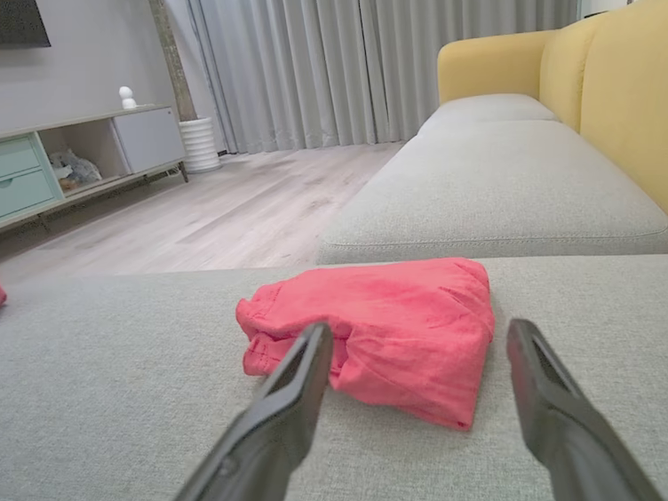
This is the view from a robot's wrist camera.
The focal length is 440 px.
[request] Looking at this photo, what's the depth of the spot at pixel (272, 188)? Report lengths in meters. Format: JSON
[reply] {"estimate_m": 2.69}
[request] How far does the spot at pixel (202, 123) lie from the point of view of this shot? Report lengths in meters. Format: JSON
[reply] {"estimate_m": 3.47}
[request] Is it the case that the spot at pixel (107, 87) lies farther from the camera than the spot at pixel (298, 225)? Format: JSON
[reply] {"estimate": true}
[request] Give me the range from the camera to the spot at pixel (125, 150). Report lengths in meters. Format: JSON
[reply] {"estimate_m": 2.77}
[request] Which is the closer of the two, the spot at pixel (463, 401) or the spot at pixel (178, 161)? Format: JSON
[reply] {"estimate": "spot at pixel (463, 401)"}
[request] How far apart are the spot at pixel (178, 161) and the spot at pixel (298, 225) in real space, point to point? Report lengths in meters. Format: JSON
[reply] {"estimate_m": 1.54}
